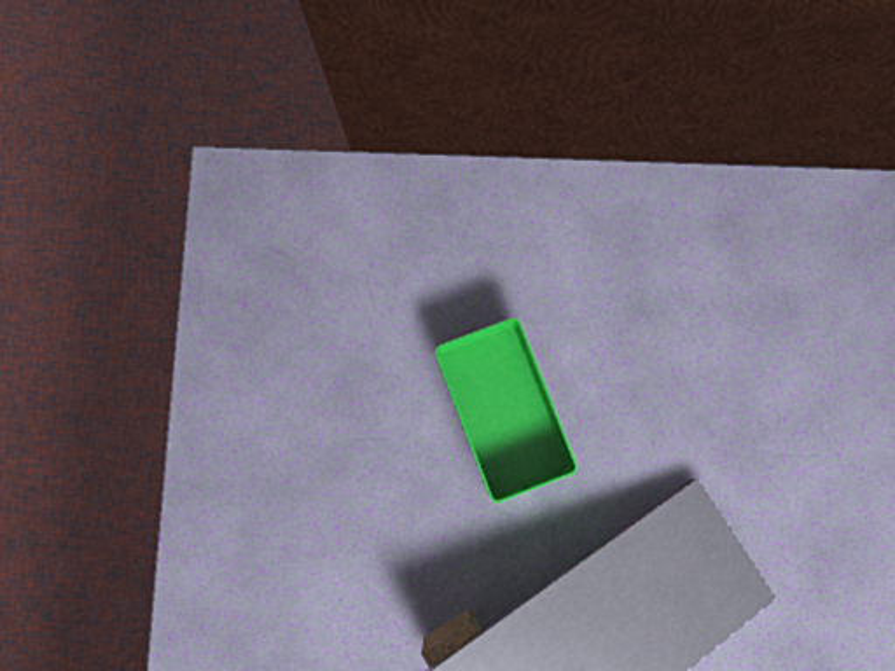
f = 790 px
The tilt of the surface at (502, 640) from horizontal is 14°.
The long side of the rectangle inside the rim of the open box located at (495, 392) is 10.6 cm.
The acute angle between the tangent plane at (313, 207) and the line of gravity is 90°.
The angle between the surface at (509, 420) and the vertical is 90°.
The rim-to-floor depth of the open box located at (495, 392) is 3.2 cm.
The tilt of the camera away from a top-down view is 8°.
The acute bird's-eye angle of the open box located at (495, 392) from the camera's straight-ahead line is 18°.
